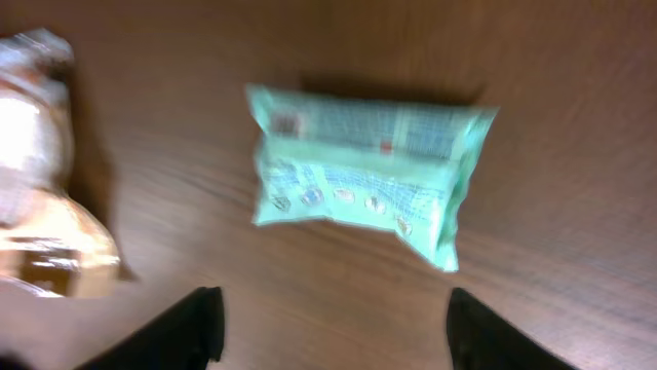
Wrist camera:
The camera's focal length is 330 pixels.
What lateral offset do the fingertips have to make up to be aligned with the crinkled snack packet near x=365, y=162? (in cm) Right: 2.0 centimetres
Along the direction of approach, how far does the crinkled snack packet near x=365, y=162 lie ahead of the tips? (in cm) ~8.6 centimetres
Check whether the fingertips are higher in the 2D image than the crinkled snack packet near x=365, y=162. No
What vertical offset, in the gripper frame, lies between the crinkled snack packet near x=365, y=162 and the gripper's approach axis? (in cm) Up: 1.1 centimetres
